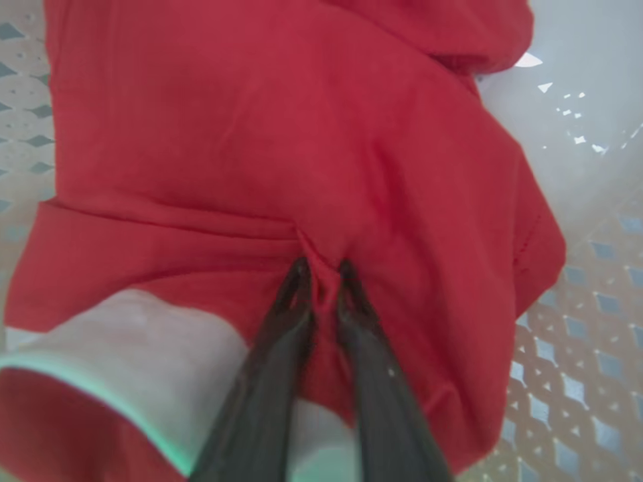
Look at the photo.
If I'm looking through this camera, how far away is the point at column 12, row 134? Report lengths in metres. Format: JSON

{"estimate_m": 0.125}

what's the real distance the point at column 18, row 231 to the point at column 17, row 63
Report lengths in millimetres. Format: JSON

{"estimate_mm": 65}

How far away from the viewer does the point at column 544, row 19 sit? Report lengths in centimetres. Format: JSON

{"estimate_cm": 12.7}

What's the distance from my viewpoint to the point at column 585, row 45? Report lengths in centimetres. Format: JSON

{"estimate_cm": 12.4}

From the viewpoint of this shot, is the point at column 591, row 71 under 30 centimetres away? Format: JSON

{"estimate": true}

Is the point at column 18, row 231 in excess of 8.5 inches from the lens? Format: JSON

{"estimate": false}

